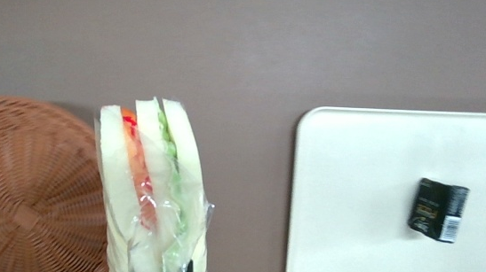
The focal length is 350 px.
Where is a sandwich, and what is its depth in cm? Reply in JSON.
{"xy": [151, 203], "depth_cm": 14.4}
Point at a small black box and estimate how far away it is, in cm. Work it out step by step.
Position in the image: (439, 210)
Edges: (429, 237), (444, 184)
Apparent span = √((444 - 429)² + (237 - 184)²) = 55 px
Real span ≈ 7.0 cm
Distance from the camera = focal length × real span / apparent span = 350 × 7.0 / 55 = 44.5 cm
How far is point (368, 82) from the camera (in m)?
0.444
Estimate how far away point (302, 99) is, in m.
0.443
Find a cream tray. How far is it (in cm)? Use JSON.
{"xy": [365, 203], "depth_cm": 46.9}
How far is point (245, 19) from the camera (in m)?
0.423
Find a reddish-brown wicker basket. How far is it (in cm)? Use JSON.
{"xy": [1, 210], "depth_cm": 43.3}
